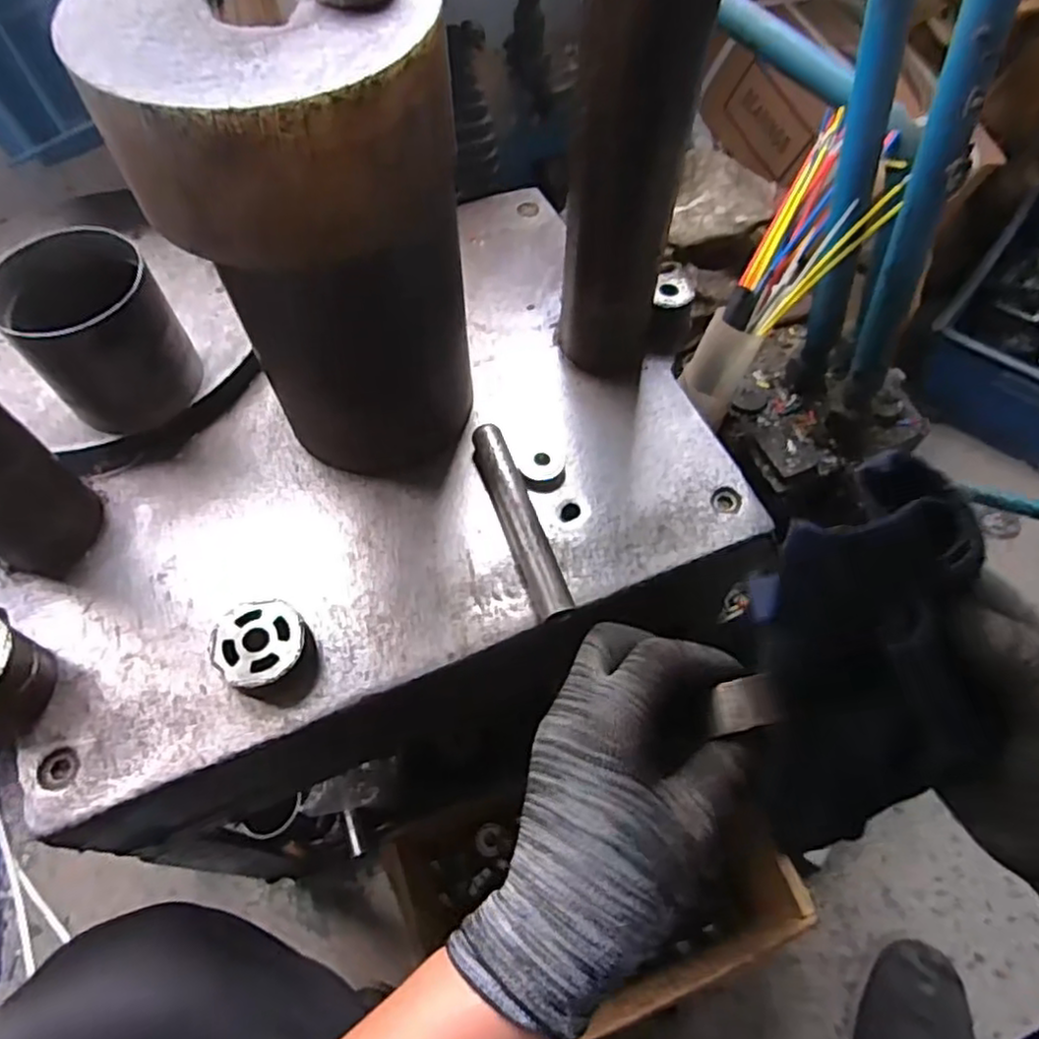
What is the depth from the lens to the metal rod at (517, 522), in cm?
43.5
